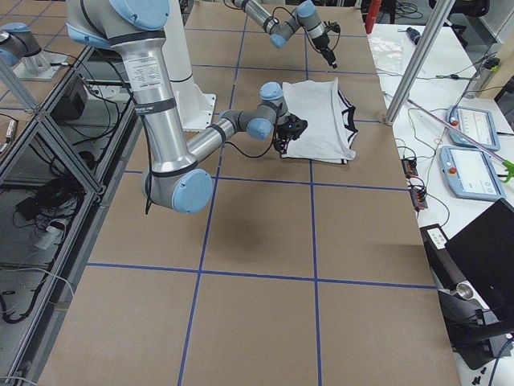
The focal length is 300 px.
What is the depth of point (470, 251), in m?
0.923
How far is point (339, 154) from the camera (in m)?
1.313
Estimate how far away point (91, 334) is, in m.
0.912
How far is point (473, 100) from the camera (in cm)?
171.3
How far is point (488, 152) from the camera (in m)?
1.435
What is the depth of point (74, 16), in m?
0.631
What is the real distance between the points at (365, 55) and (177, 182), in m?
1.590
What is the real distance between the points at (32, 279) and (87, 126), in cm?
127.0
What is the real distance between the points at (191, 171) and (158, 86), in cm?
20.4
